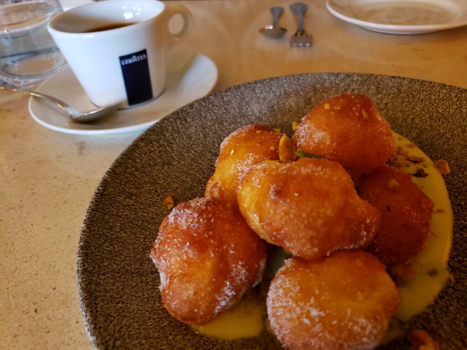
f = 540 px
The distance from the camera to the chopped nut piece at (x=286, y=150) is 0.277 meters.
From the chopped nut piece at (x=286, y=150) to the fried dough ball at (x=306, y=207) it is 0.050 meters.
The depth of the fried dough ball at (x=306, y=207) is 0.234 meters.
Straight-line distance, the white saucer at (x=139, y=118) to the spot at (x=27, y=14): 0.189 meters.
